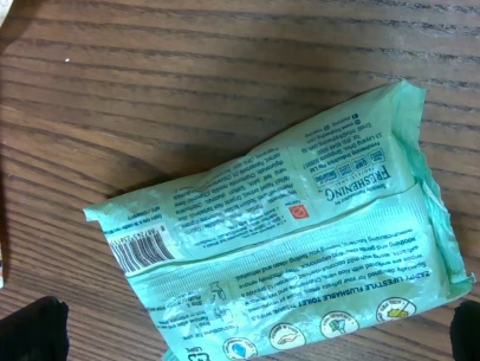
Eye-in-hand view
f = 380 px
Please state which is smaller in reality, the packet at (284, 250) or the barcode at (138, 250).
The barcode
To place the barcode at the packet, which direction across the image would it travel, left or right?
Right
